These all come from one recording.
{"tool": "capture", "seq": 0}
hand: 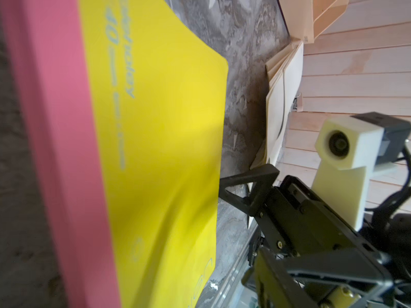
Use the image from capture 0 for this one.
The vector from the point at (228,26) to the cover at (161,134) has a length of 13 cm.
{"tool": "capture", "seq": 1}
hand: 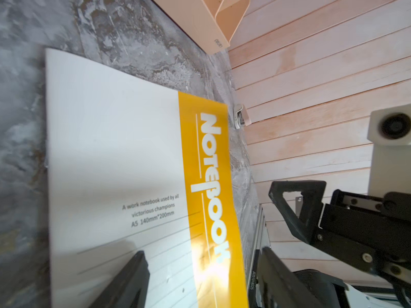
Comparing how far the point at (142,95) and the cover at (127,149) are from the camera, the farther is the point at (142,95).
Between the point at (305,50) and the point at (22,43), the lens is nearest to the point at (22,43).
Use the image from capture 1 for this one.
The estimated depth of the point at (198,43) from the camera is 28 cm.
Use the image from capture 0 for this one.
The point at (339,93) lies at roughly 61 cm from the camera.
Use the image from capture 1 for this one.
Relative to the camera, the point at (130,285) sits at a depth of 7 cm.
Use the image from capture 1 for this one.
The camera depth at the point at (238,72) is 60 cm.
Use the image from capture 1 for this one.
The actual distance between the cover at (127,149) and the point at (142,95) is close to 5 cm.
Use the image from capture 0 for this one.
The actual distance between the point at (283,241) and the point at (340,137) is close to 10 cm.
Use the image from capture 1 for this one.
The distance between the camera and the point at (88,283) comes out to 8 cm.
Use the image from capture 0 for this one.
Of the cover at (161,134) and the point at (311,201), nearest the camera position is the cover at (161,134).
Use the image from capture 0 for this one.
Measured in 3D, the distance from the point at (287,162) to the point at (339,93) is 29 cm.
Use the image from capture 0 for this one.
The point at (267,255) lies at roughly 8 cm from the camera.
